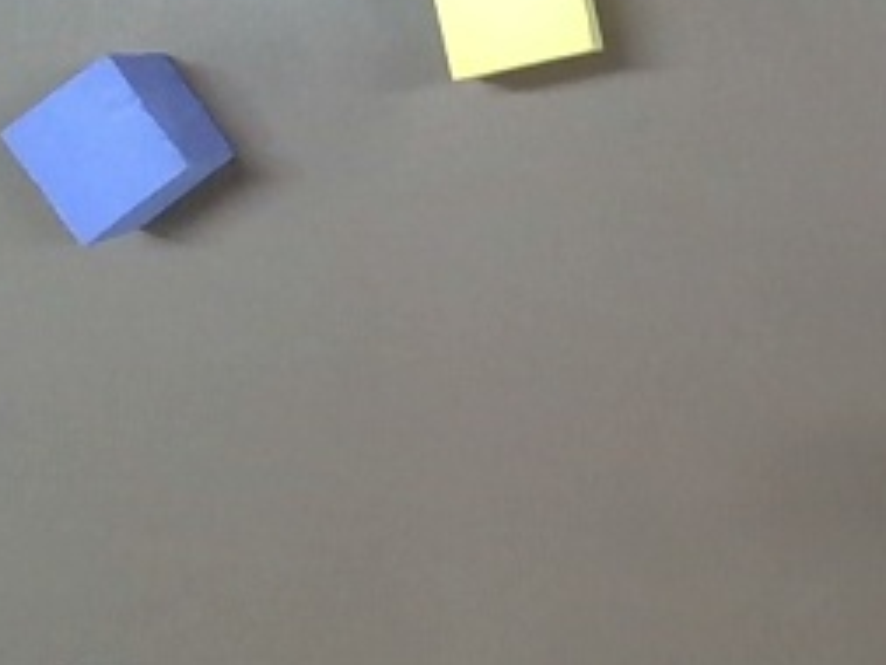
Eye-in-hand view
Query: How far from the camera would you say the light blue cube seen at x=120, y=138 is? Roughly is fine. Reply in plain English.
Result: In camera coordinates, the light blue cube seen at x=120, y=138 has a depth of 57 centimetres.
Query: Not the length, the width: how wide is the light blue cube seen at x=120, y=138? Roughly is fine. Reply in plain English.
Result: The real-world width of the light blue cube seen at x=120, y=138 is close to 8 centimetres.
